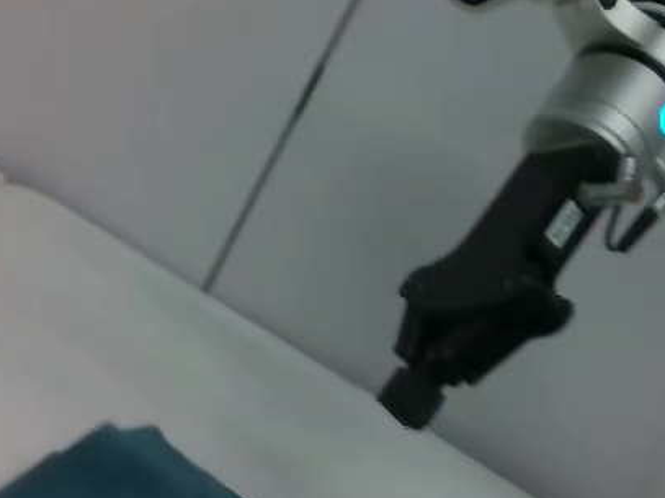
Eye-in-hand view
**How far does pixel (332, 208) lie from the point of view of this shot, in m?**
Around 0.772 m.

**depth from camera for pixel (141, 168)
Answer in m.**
Its depth is about 0.803 m.

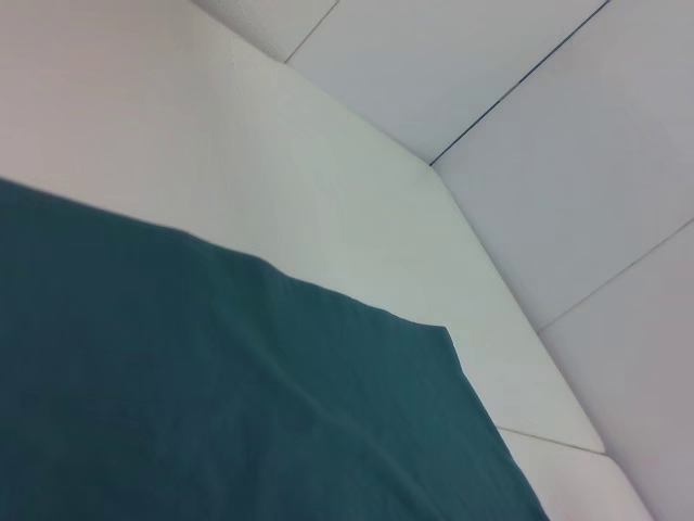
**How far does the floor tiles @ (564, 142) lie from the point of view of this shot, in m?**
Around 1.041 m.

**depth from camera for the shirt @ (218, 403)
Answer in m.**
Its depth is about 0.389 m.

